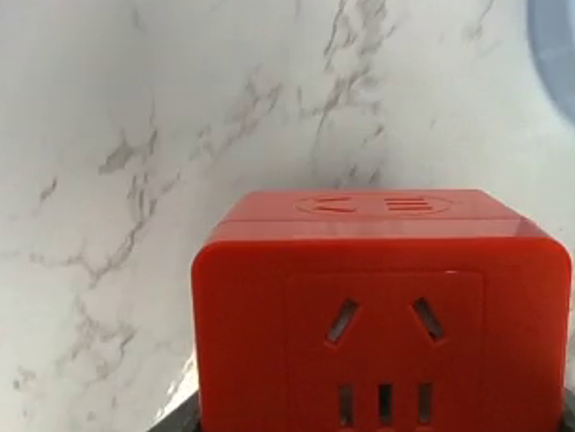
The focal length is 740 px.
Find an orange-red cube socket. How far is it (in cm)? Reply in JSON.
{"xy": [381, 332], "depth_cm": 11.6}
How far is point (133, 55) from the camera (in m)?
0.211
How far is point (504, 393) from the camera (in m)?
0.121
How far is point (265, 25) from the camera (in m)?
0.228
